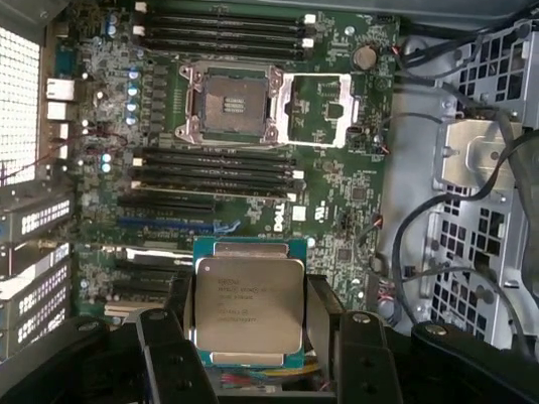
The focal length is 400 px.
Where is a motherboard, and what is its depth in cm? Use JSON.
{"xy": [230, 119], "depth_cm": 36.4}
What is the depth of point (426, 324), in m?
0.11
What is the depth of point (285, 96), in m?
0.35
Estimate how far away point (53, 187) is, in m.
0.36
